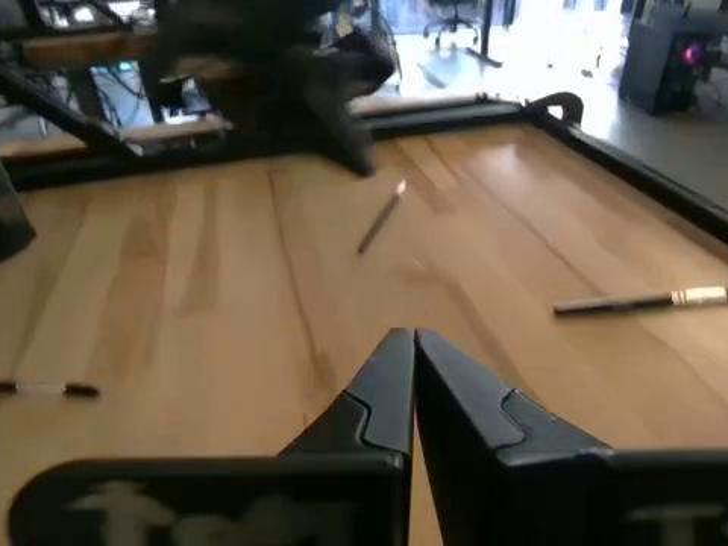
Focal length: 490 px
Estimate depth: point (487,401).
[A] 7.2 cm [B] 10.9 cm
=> A
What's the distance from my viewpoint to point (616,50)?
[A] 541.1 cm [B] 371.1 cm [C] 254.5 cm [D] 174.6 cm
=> B
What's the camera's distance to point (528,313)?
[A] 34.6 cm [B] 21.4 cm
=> A
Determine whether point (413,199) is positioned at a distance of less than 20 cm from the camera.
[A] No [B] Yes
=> A
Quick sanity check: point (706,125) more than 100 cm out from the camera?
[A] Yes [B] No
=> A
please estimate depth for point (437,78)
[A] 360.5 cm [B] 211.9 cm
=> A
